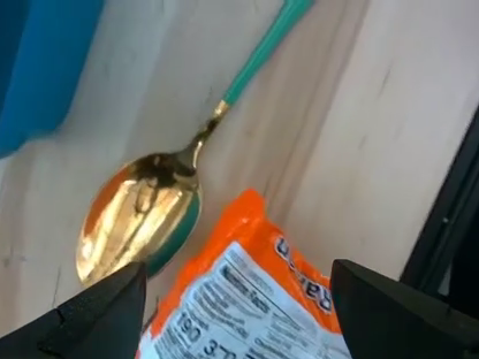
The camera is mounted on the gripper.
How much should the hand move in the plane at right angles to the fingers to point right at the teal handle?
a) right by 1 inch; up by 3 inches
b) left by 1 inch; down by 3 inches
c) left by 1 inch; up by 3 inches
d) right by 1 inch; down by 3 inches
Answer: a) right by 1 inch; up by 3 inches
Distance of the spoon from the gripper fingertips?
a) 4 inches
b) 3 inches
c) 2 inches
Answer: c) 2 inches
